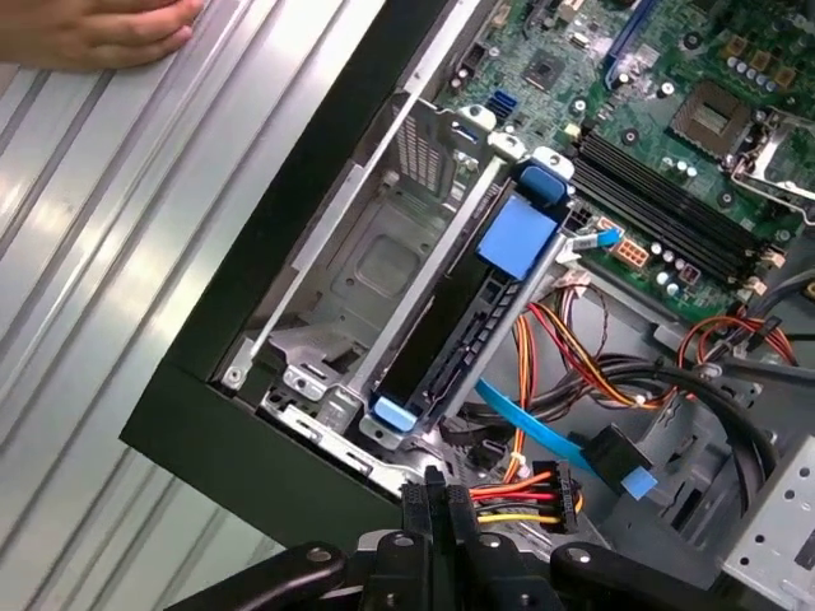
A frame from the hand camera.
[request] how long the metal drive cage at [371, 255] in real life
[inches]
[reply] 5.4 inches.
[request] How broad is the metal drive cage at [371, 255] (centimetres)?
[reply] 8.5 centimetres.
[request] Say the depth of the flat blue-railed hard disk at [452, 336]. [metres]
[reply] 0.199 metres.
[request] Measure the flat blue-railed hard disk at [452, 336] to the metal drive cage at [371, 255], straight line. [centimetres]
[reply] 16.4 centimetres.
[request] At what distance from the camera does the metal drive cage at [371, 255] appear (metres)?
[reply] 0.349 metres.
